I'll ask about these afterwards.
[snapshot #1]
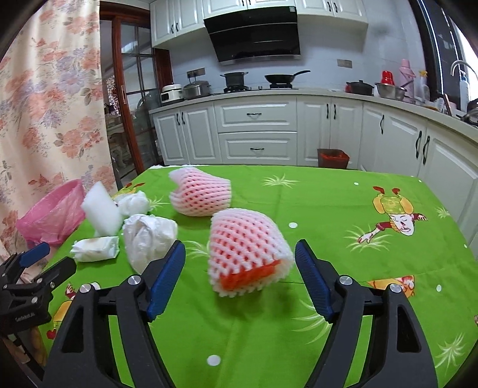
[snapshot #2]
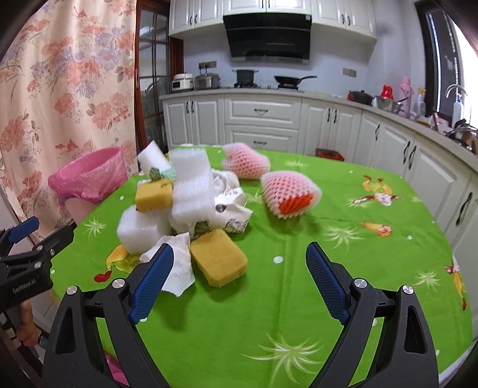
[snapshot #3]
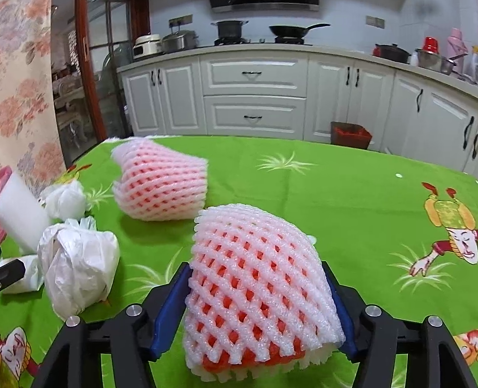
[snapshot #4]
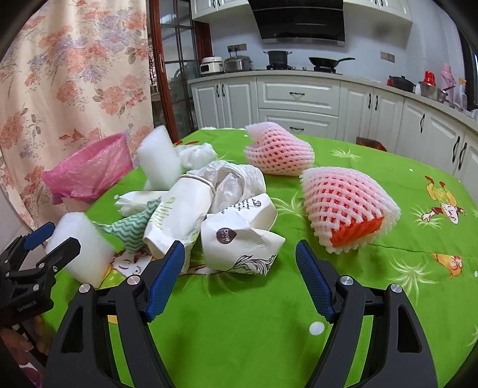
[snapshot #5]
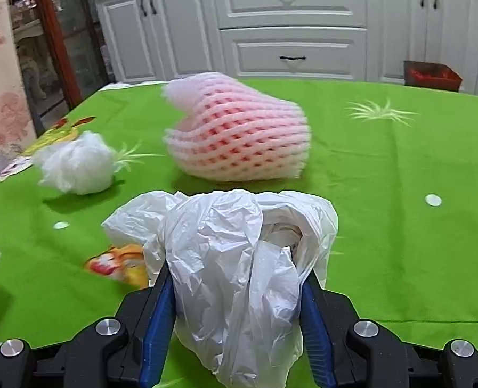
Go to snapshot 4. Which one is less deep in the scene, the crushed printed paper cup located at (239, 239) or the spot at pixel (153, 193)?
The crushed printed paper cup located at (239, 239)
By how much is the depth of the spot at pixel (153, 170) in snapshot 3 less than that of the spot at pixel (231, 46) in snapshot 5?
138.5 cm
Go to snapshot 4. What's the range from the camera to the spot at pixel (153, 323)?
11.9 cm
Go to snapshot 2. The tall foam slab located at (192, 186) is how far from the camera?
23.2 cm
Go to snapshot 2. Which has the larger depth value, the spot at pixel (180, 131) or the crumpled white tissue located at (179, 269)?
The spot at pixel (180, 131)
